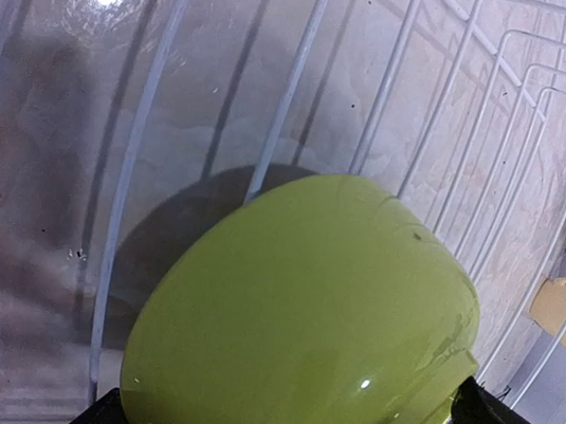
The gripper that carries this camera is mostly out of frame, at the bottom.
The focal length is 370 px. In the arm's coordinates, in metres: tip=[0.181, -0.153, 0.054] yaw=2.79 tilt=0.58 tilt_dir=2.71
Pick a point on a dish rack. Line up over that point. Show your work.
Dish rack: at (536, 94)
Going straight down, the gripper lands at: (215, 314)
Error right in the picture ≈ 0.237 m
Error up in the picture ≈ 0.066 m
Picture right, in the arm's axes = (cos(yaw), sin(yaw)) = (cos(2.79), sin(2.79)) = (-0.939, 0.344)
Picture up, in the arm's axes = (-sin(yaw), cos(yaw)) = (-0.344, -0.939)
Move = error right · picture right + error up · picture up = 0.237 · (-0.939, 0.344) + 0.066 · (-0.344, -0.939) = (-0.245, 0.020) m
Goal = tip + move = (0.181, -0.153) + (-0.245, 0.020) = (-0.064, -0.133) m
Distance to move = √((-0.245)² + 0.020²) = 0.246 m
Lined up before the move (within 0.02 m)? 0.246 ≥ 0.02, so no
